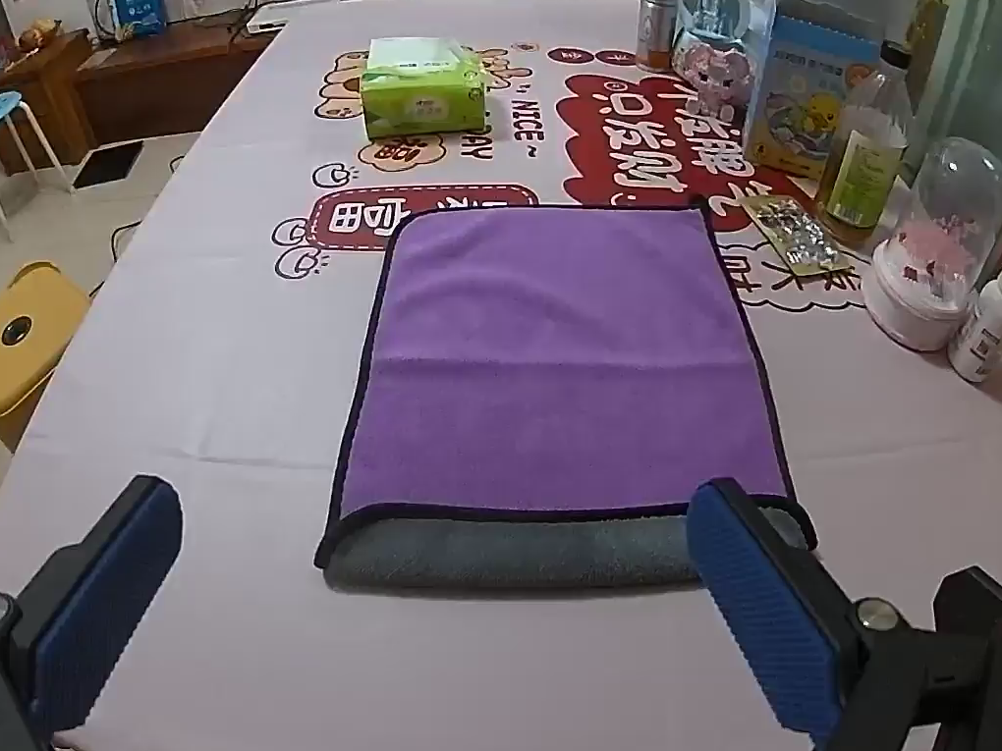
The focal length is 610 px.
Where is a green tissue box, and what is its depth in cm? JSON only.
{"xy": [422, 87], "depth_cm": 61.6}
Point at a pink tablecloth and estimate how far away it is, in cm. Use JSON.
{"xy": [236, 335], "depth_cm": 47.0}
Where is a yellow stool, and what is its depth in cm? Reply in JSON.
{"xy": [16, 335], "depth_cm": 92.3}
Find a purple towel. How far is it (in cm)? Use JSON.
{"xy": [553, 359], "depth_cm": 42.7}
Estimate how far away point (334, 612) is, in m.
0.315
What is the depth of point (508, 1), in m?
0.982
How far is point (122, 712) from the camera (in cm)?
26.6
